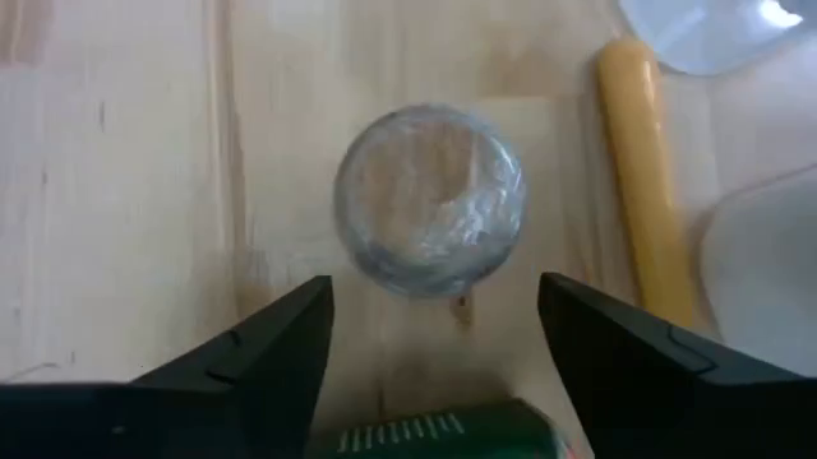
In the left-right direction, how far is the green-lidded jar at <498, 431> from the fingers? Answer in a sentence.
Compared with the fingertips, the green-lidded jar at <498, 431> sits off to the side by 1.3 cm right.
